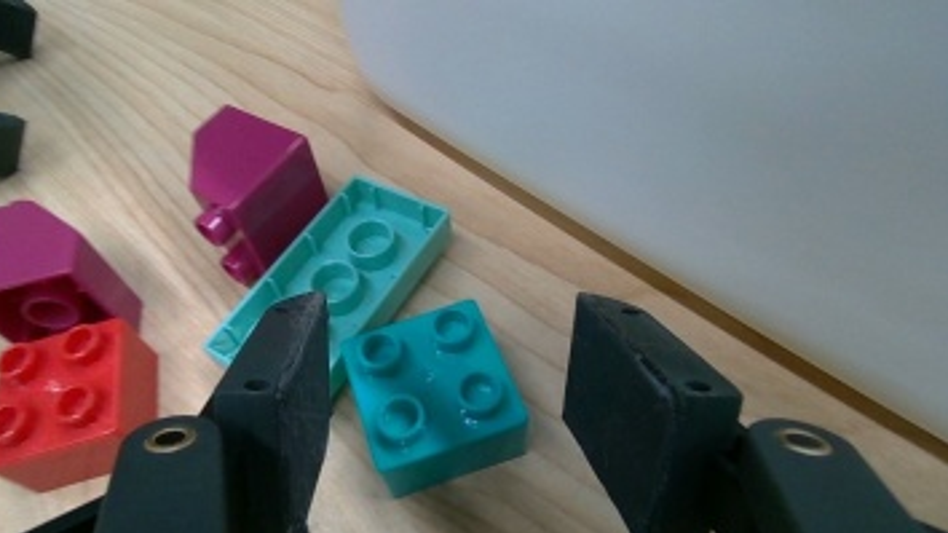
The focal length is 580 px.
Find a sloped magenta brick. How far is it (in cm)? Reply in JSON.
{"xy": [30, 269], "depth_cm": 13.7}
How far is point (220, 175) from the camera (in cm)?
14.5
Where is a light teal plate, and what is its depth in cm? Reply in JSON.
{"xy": [354, 263], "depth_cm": 15.2}
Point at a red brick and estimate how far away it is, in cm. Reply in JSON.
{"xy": [70, 395], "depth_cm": 12.8}
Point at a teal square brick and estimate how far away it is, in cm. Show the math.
Position in the image: (435, 389)
Edge pixels: (409, 316), (463, 473)
Size in the image = sqrt((463 - 409)^2 + (473 - 316)^2) = 166 px
True size: about 3.5 cm
Depth = focal length * true size / size in the image = 580 * 3.5 / 166 = 12.2 cm
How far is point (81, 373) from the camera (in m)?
0.134
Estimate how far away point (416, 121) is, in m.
0.177
